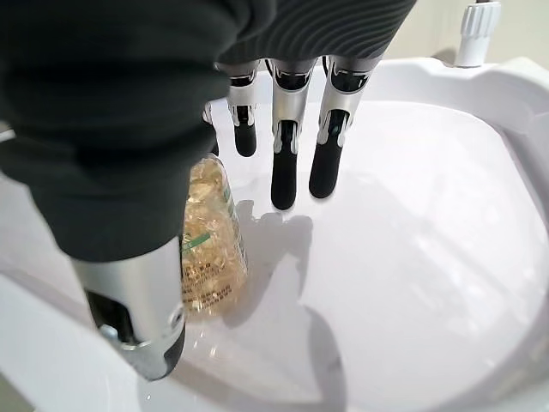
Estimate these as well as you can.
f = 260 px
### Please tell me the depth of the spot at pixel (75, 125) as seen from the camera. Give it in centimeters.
Looks like 4.4 cm.

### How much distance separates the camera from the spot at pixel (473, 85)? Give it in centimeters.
Around 32.0 cm.

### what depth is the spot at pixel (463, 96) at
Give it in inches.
Its depth is about 13.0 in.

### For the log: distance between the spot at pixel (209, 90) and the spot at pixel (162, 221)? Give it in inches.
That's roughly 1.2 in.

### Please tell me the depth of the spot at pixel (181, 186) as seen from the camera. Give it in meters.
It's roughly 0.063 m from the lens.

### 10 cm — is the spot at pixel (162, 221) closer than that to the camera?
Yep

